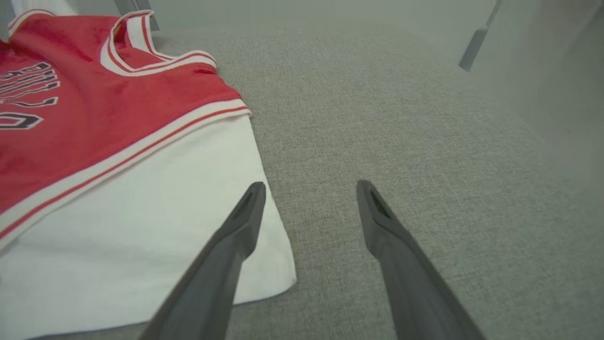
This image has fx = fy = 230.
depth to pixel <100, 156> ... 14.5 centimetres.
depth to pixel <186, 161> ... 14.7 centimetres.
depth to pixel <451, 187> ... 15.1 centimetres.
depth to pixel <277, 226> ... 12.6 centimetres.
